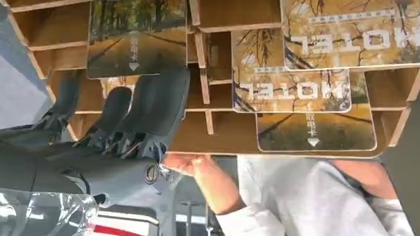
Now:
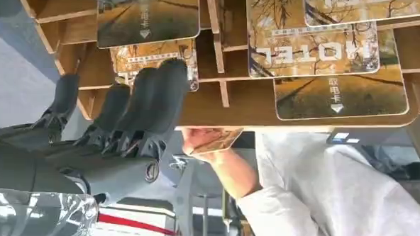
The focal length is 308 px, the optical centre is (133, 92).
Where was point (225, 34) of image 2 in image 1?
[211, 68]
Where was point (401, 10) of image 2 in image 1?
[369, 60]
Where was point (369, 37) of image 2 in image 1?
[342, 78]
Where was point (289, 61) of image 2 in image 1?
[270, 97]
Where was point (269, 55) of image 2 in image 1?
[252, 91]
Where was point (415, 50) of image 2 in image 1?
[383, 90]
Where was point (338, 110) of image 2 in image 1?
[314, 144]
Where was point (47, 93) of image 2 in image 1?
[32, 101]
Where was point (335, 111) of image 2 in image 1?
[311, 145]
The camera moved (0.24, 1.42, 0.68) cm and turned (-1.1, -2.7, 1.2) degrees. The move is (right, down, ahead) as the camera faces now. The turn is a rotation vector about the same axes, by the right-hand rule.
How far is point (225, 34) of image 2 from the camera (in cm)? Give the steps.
Match in image 1: (211, 68)
Lens distortion: small
Without the rotation = (211, 68) rotated by (1.1, 2.7, -1.2) degrees = (226, 60)
Disparity in y = 60 - 34 = 26 px
Pixels from centre = 60 - 92 = -32 px
Depth = (focal length * move down - pixels from centre * move ahead) / disparity = (308 * 1.42 - (-32) * 0.68) / 26 = (437.36 - (-21.76)) / 26 = 459.12 / 26 = 17.7 cm
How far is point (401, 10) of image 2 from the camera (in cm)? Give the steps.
Match in image 1: (369, 60)
Lens distortion: small
Without the rotation = (369, 60) rotated by (1.1, 2.7, -1.2) degrees = (393, 47)
Disparity in y = 47 - 10 = 37 px
Pixels from centre = 47 - 92 = -45 px
Depth = (focal length * move down - pixels from centre * move ahead) / disparity = (308 * 1.42 - (-45) * 0.68) / 37 = (437.36 - (-30.6)) / 37 = 467.96 / 37 = 12.6 cm
